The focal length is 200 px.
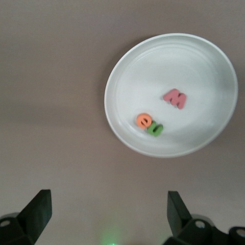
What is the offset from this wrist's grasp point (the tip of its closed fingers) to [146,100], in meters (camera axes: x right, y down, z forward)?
(0.048, -0.096, 0.154)

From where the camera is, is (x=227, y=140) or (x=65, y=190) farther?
(x=65, y=190)

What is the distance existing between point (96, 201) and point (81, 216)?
0.217 ft

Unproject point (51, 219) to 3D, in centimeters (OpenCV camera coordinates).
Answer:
(-17.1, 23.6, 47.5)

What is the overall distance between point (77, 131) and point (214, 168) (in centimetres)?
27.0

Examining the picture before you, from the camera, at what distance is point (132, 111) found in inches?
12.84

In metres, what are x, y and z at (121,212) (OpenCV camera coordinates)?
(-0.002, 0.207, 0.451)

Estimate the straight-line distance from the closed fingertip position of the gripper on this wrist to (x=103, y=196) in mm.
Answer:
287

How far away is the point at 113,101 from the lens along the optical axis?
31.1 cm

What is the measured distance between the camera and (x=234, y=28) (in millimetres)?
269

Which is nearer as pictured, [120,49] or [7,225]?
[7,225]

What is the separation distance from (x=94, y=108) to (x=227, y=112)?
0.21m

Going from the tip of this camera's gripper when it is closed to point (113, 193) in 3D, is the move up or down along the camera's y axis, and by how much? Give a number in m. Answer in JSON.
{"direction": "down", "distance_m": 0.093}

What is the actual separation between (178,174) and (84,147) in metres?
0.19

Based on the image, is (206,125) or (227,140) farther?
(227,140)

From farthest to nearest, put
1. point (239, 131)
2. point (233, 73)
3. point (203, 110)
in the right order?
point (239, 131) > point (203, 110) > point (233, 73)

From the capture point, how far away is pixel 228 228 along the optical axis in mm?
457

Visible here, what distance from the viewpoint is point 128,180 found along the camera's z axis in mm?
405

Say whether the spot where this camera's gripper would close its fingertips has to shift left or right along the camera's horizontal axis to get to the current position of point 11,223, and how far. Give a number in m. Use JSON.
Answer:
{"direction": "left", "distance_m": 0.051}

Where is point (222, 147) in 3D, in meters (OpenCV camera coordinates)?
(0.184, 0.046, 0.358)

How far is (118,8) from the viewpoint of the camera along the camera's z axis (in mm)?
265

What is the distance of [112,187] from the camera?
1.362 ft

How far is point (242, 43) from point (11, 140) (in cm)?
41.7

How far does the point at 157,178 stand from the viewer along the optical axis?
1.310 ft

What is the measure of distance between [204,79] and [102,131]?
18.7cm

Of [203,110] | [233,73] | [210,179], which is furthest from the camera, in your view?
[210,179]

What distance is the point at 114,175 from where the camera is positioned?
40.0 centimetres
